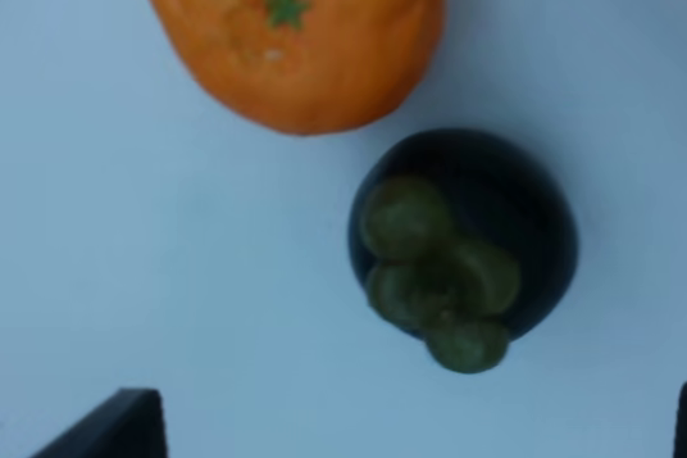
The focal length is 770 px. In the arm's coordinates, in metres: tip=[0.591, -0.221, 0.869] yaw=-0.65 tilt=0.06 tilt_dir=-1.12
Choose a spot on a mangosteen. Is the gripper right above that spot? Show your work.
Mangosteen: pixel (463, 244)
Going straight down, the gripper lands at: (397, 227)
Offset right in the image: about 0.015 m
Offset up in the image: about -0.004 m
Image right, in the arm's axes = (cos(yaw), sin(yaw)) = (cos(-0.65), sin(-0.65)) = (0.796, -0.605)
Image up, in the arm's axes = (-sin(yaw), cos(yaw)) = (0.605, 0.796)
Move = offset right * image right + offset up * image up = 0.015 * (0.796, -0.605) + (-0.004) * (0.605, 0.796) = (0.010, -0.012) m
Goal = tip + move = (0.591, -0.221) + (0.010, -0.012) = (0.601, -0.233) m
Distance to move = sqrt(0.010^2 + (-0.012)^2) = 0.016 m
Lined up (within 0.02 m)? 0.016 < 0.02, so yes
